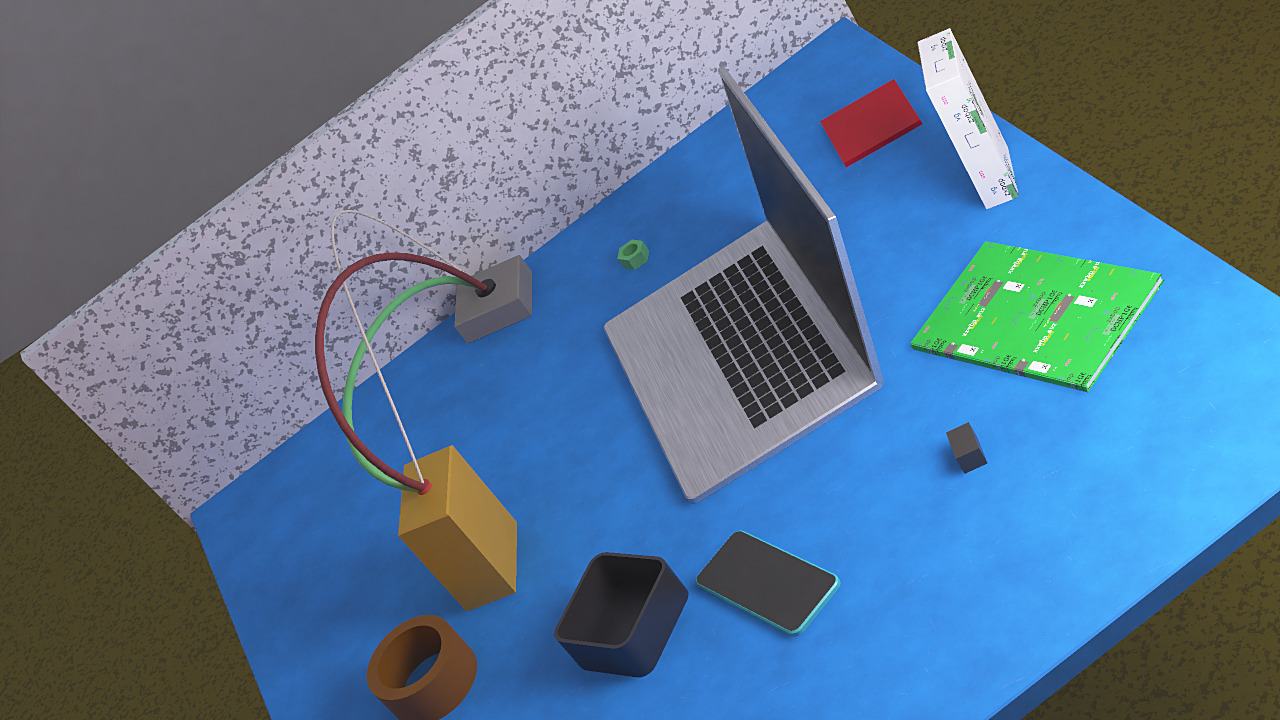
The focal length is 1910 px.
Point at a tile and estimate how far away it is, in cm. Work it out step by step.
Pixel: (870, 123)
Opposite edges: (833, 144), (908, 101)
Apparent span = sqrt((908 - 833)^2 + (144 - 101)^2) = 86 px
Actual span ≈ 10.0 cm
Depth = focal length * actual span / apparent span = 1910 * 10.0 / 86 = 222.1 cm
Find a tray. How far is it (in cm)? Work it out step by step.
Pixel: (622, 614)
Opposite edges: (594, 670), (650, 556)
Apparent span = sqrt((650 - 594)^2 + (670 - 556)^2) = 127 px
Actual span ≈ 12.3 cm
Depth = focal length * actual span / apparent span = 1910 * 12.3 / 127 = 185.0 cm
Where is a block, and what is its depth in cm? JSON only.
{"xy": [966, 448], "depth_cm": 179.1}
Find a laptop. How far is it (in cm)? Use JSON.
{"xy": [751, 330], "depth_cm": 207.7}
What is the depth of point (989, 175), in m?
2.014
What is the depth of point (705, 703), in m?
1.765
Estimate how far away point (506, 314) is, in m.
2.313
